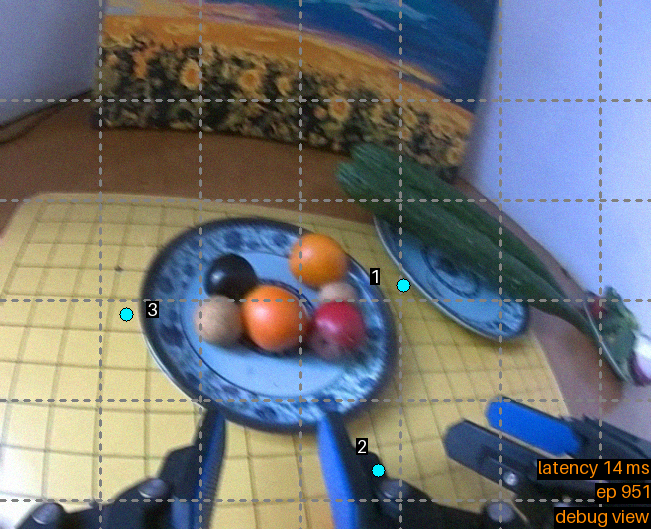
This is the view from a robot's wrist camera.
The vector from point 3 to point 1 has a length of 200 millimeters.
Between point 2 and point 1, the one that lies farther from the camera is point 1.
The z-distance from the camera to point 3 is 168 millimeters.
